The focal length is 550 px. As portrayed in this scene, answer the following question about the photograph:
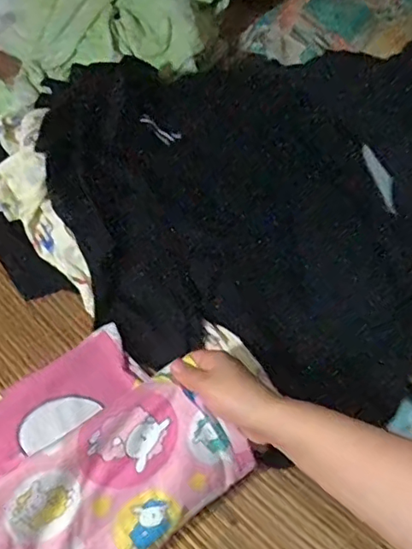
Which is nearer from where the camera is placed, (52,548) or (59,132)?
(52,548)

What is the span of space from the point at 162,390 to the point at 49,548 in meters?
0.160

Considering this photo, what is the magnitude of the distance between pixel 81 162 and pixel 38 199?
2.76 inches

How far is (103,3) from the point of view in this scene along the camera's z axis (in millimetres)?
968

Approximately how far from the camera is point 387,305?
0.515 metres

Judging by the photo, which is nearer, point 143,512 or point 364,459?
point 364,459

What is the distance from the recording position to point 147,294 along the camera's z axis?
640 millimetres

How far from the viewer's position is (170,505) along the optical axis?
18.26 inches

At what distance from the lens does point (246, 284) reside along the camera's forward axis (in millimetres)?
602

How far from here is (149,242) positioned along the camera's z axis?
0.642m

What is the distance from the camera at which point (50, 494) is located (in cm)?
43.2

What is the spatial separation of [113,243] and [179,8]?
0.486 meters

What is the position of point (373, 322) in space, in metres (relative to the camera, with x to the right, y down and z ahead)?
(0.161, 0.047, 0.528)

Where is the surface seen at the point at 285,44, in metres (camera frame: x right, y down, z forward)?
(0.142, -0.405, 1.027)

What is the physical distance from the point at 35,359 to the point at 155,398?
0.669 feet

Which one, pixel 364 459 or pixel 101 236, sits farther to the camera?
pixel 101 236

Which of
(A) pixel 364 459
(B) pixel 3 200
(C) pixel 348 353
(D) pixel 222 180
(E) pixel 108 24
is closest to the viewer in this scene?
(A) pixel 364 459

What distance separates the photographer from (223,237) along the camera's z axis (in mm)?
611

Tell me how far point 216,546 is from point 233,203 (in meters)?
0.350

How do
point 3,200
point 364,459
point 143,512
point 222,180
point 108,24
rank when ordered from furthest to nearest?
1. point 108,24
2. point 3,200
3. point 222,180
4. point 143,512
5. point 364,459

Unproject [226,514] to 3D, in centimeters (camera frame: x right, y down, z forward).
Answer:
(2.0, 23.4, 51.6)

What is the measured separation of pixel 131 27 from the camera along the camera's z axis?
37.52 inches

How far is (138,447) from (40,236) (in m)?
0.329
